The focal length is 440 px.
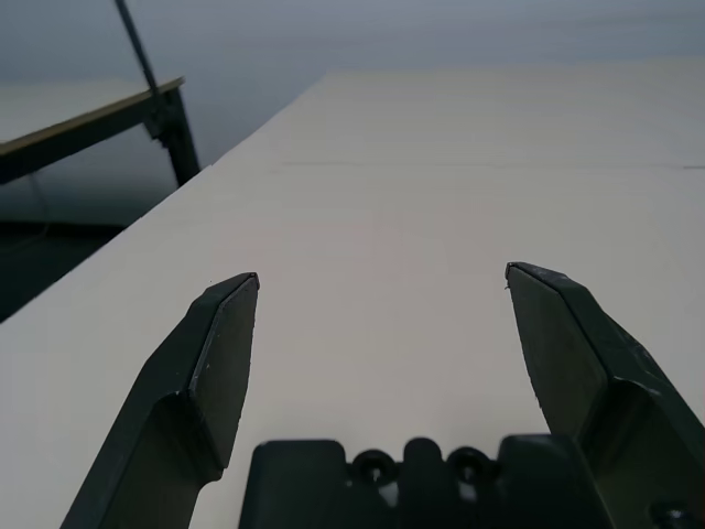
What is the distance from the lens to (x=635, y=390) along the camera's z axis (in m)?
0.072

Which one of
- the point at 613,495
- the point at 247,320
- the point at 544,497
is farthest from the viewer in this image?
the point at 247,320

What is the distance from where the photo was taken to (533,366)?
0.107 meters

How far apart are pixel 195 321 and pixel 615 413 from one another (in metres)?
0.083

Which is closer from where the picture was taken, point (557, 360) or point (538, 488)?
point (538, 488)

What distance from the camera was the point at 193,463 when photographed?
0.083 m

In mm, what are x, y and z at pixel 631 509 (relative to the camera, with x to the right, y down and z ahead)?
(47, 41, 73)

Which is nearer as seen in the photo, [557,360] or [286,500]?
[286,500]

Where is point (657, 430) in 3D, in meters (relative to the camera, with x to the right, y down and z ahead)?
(0.047, 0.026, 0.068)

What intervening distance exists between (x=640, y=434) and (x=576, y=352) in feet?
0.060

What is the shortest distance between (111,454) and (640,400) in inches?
3.31

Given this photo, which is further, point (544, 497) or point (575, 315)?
point (575, 315)

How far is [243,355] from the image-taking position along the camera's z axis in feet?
0.362

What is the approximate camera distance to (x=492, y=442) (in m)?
0.183

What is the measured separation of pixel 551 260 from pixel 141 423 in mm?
297

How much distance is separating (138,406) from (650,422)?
84mm

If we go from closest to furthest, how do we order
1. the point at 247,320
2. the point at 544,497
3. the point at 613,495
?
1. the point at 544,497
2. the point at 613,495
3. the point at 247,320

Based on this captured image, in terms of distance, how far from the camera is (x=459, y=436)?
0.187m

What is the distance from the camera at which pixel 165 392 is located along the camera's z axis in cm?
7.4

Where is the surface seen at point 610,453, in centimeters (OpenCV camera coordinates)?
(4.7, 3.4, 7.9)

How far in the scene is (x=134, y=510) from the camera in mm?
64

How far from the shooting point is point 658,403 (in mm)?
68

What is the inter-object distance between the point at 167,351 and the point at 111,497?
0.030 meters
